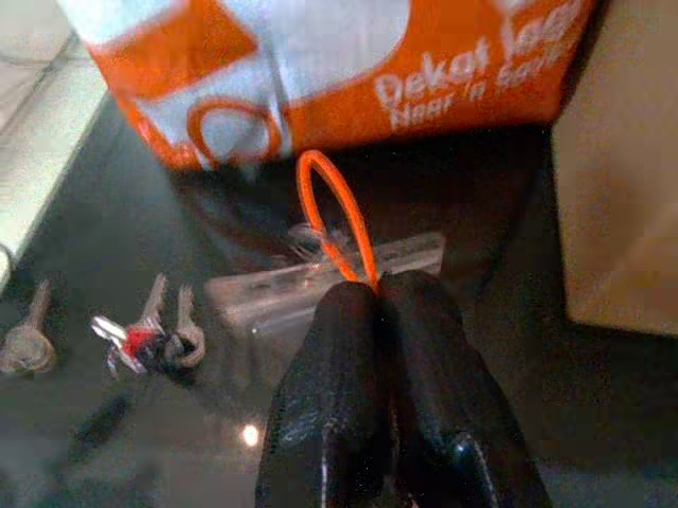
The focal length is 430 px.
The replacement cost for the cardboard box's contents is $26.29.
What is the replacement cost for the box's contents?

The replacement cost is $26.29.

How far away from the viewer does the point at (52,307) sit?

It's roughly 245 mm from the lens.

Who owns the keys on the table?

Can't tell from the photo

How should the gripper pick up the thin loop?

Pinch one side of the loop gently between the fingertips and lift it slowly so it doesn't snag.

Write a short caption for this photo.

Gripper above a dark, cluttered tabletop

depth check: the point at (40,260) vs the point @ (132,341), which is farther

The point at (40,260), it's more distant.

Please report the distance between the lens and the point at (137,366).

Its depth is about 215 mm.

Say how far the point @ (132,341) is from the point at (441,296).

Roughly 185 mm.

